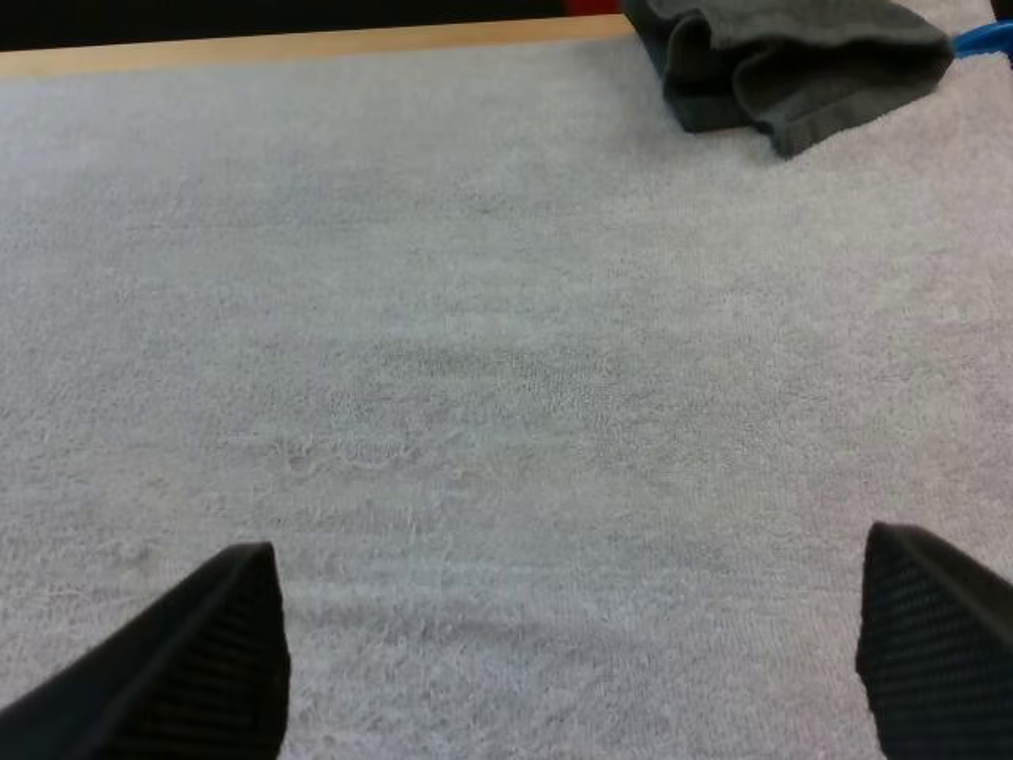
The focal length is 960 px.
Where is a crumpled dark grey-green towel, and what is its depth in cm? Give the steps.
Pixel: (792, 64)
Edges: (662, 79), (939, 79)
Size in the image = 939 - 662 = 277 px
True size ≈ 16.2 cm
Distance = focal length × true size / size in the image = 960 × 16.2 / 277 = 56.1 cm
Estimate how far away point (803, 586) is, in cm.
35.8
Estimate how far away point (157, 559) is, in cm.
40.9
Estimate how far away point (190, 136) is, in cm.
65.0
